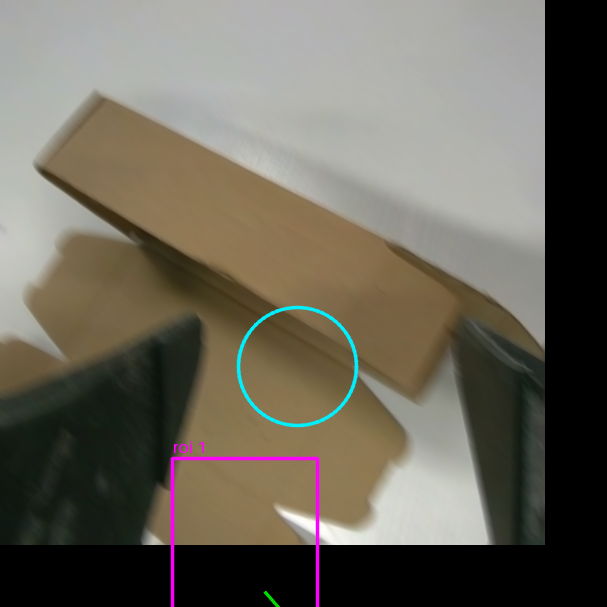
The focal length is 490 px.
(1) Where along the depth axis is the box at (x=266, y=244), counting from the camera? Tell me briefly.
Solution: It's 21.2 centimetres away.
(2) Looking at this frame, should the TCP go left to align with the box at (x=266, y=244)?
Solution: yes
